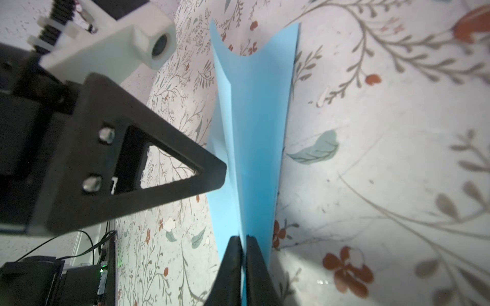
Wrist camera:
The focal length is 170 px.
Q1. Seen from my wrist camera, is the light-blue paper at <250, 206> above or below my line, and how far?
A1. 1.4 centimeters up.

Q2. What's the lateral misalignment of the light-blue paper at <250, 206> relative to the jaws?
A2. 0.5 centimeters right.

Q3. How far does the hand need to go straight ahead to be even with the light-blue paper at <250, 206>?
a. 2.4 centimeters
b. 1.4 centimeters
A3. b

